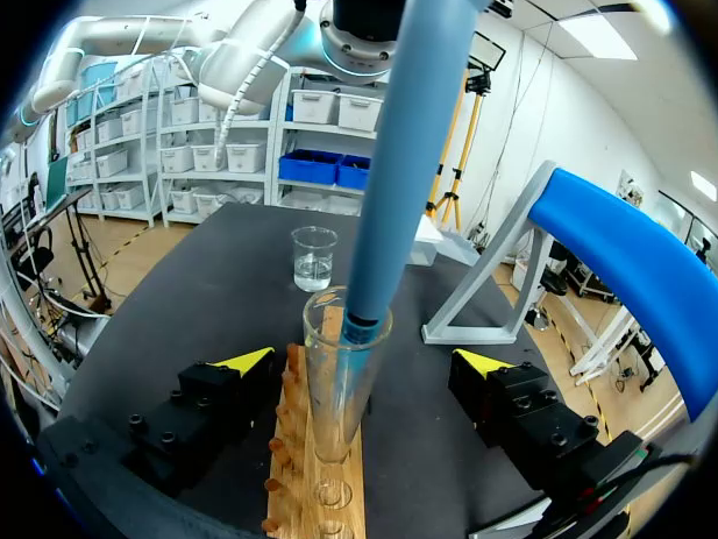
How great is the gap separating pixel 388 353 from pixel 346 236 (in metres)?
0.313

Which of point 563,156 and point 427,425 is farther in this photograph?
point 563,156

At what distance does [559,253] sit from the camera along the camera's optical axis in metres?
1.515

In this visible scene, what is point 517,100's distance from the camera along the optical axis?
1.633 meters

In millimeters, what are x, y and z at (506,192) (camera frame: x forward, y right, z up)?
(2218, 1594, 829)

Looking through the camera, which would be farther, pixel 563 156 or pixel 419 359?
pixel 563 156

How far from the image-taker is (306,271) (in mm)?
351

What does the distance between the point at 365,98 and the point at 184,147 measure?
148.3 centimetres

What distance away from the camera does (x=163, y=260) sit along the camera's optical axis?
1.180ft

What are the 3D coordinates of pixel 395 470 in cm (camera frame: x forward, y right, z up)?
(17.2, 3.2, -19.0)

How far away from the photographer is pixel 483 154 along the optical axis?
200.0 centimetres

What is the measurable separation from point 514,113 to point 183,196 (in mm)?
3276

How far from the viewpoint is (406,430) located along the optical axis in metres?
0.211

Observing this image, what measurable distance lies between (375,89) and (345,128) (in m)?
0.622

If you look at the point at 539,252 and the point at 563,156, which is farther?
the point at 563,156

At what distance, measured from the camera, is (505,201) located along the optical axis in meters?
2.277

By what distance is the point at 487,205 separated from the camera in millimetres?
2308
